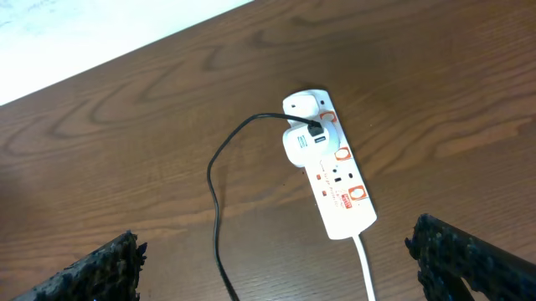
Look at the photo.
<question>Fingertips to the white adapter at pixel (319, 153), what's the distance?</question>
<answer>9.9 inches.</answer>
